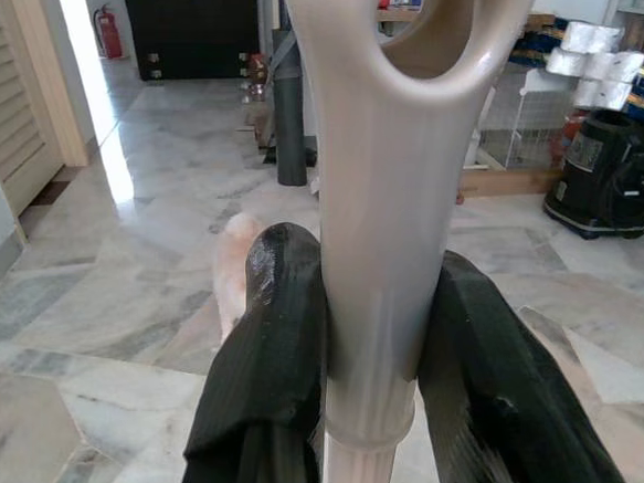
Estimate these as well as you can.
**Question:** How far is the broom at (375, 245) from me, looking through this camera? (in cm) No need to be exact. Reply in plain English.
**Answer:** The camera sees the broom at (375, 245) at a depth of 7 centimetres.

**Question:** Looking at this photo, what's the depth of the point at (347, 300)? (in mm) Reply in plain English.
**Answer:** The camera is separated from the point at (347, 300) by 75 millimetres.

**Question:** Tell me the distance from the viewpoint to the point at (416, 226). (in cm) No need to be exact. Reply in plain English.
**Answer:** The range from the camera to the point at (416, 226) is 7 centimetres.

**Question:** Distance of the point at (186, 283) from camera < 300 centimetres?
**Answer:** yes

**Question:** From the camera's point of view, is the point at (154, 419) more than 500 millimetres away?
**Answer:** yes

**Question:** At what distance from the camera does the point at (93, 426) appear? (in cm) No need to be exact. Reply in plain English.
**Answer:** Along the camera's viewing axis, the point at (93, 426) is 97 centimetres out.

